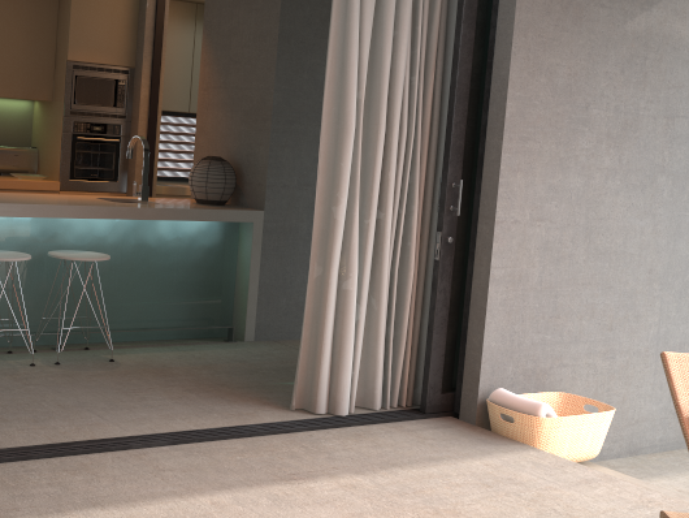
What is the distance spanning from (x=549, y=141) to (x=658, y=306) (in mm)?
1423

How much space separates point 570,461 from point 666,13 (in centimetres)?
270

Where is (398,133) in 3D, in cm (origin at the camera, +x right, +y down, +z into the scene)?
(28, -66, 604)

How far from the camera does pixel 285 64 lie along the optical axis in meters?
7.72

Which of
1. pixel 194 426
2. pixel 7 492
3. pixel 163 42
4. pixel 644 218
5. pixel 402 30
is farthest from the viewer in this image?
pixel 163 42

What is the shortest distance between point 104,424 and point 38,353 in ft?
5.28

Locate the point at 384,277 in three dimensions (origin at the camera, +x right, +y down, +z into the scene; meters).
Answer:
(0.21, 0.10, 6.12)

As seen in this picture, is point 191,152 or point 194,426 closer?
point 194,426

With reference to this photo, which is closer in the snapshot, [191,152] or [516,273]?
[516,273]

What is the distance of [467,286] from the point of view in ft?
20.6

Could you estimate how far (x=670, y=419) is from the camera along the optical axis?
23.8 ft

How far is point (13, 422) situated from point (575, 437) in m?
2.83

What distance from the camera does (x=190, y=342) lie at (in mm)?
7622

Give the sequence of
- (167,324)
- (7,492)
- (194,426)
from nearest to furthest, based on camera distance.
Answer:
(7,492)
(194,426)
(167,324)

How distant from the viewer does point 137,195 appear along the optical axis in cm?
745

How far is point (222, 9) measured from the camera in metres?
8.20

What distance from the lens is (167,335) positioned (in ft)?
25.1

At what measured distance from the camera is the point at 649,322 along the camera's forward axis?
6.98m

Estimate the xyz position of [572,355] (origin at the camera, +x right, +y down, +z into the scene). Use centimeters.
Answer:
(128, 54, 660)

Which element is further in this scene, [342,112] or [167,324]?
[167,324]

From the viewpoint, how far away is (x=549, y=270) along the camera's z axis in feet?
21.0

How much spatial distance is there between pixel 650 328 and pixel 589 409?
656mm

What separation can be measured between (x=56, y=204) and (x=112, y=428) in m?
1.96
